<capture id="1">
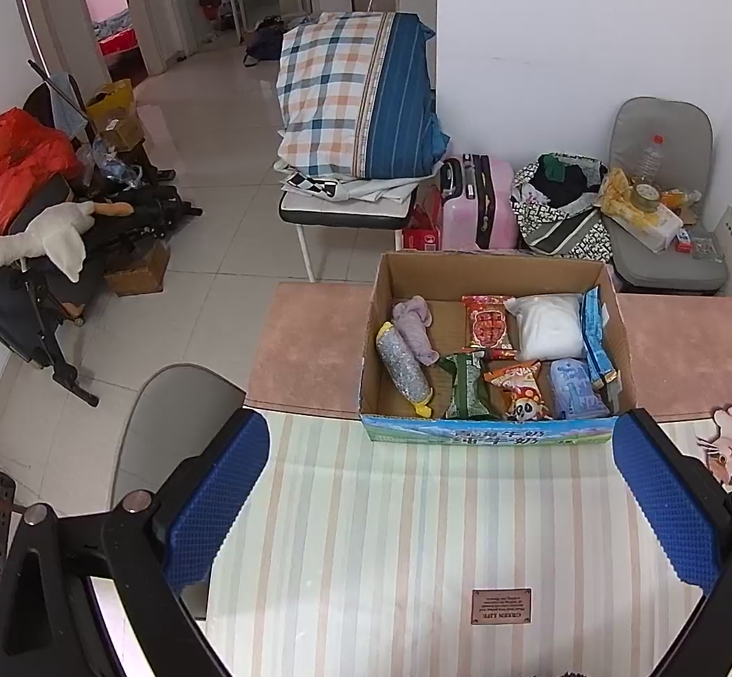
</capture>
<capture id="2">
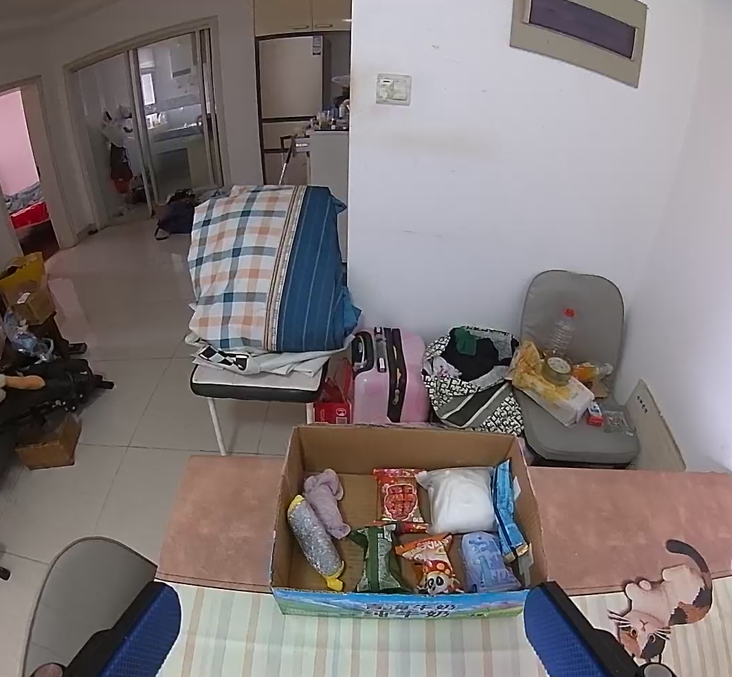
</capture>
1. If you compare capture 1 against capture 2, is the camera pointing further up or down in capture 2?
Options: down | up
up
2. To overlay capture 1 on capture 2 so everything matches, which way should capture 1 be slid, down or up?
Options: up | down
down
